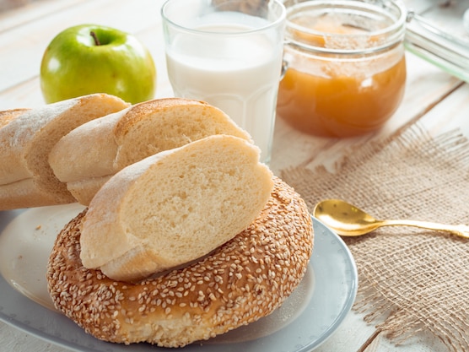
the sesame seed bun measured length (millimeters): 123
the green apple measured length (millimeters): 75
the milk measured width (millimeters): 81
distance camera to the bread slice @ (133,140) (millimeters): 519
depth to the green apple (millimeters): 666
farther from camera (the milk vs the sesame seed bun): milk
